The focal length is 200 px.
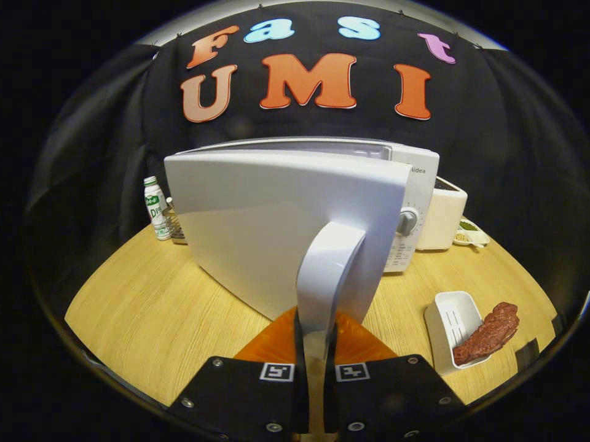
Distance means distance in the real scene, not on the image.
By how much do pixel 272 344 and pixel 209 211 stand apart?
154 mm

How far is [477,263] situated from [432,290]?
18.5 centimetres

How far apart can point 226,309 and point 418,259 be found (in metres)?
0.37

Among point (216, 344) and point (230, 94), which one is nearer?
point (216, 344)

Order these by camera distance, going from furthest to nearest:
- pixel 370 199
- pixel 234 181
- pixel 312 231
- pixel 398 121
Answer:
pixel 398 121 → pixel 234 181 → pixel 312 231 → pixel 370 199

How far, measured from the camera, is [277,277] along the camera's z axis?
164 millimetres

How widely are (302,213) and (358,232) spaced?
0.117 ft

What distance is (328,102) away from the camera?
582 mm

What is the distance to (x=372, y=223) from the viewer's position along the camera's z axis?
0.303 ft

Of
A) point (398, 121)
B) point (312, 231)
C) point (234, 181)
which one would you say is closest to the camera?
point (312, 231)

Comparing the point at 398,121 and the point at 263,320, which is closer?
the point at 263,320

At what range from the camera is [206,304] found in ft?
0.90

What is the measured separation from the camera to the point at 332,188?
0.319 ft

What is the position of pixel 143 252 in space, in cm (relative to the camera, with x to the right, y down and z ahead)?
(-39.0, 8.5, 40.0)

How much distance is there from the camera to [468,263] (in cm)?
31.7

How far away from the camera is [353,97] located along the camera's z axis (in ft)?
1.82

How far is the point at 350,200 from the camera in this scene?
0.09 m

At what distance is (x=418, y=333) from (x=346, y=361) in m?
0.23

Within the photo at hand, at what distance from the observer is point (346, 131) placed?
632 mm

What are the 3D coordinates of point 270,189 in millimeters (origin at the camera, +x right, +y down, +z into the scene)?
(-16, -23, 124)

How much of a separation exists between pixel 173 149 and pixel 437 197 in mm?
1017

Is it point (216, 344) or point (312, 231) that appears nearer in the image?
point (312, 231)

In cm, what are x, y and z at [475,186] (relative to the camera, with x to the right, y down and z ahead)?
(78.6, -19.1, 60.5)
